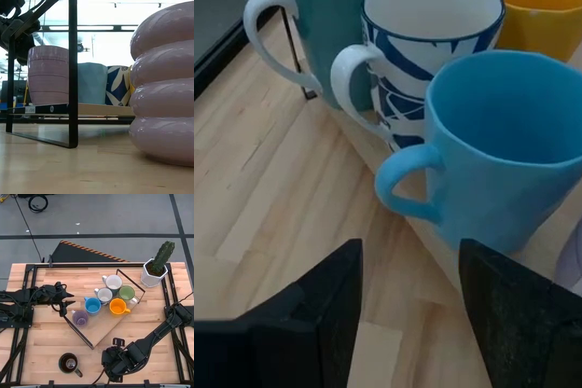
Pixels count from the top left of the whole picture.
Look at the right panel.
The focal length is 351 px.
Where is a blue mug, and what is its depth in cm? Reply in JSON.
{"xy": [512, 152], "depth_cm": 22.0}
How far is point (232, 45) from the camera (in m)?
0.45
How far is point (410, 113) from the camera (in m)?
0.22
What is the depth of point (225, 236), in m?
0.29
